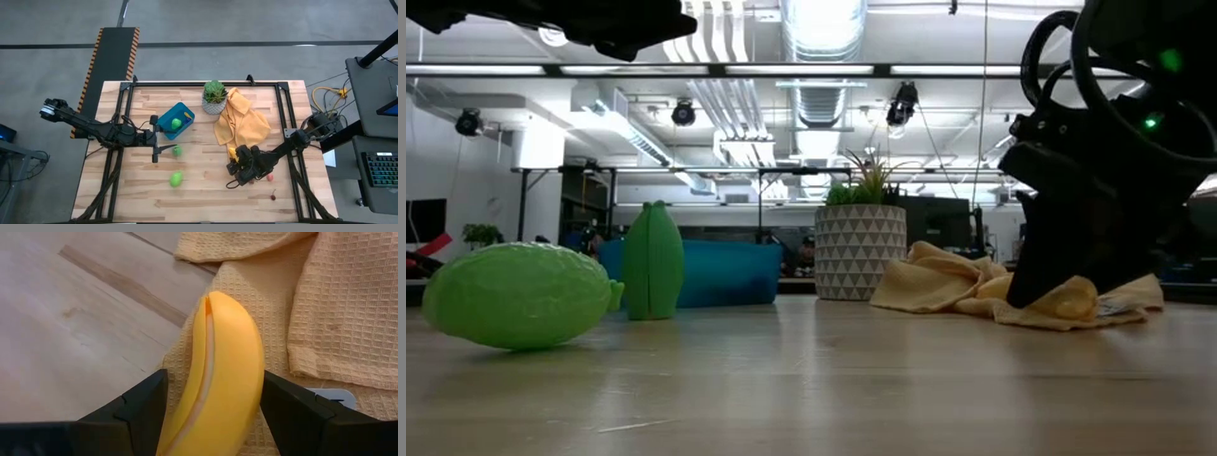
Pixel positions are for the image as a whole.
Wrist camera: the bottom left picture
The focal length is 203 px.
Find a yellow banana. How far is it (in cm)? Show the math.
Location: (217, 375)
Edges: (189, 373), (260, 395)
Span in pixels = sqrt((260 - 189)^2 + (395 - 373)^2) = 74 px
Actual span: about 3.3 cm
Depth = focal length * actual span / span in pixels = 203 * 3.3 / 74 = 9.1 cm
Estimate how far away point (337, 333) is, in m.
0.11
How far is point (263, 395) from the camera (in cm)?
10.4
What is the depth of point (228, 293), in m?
0.12
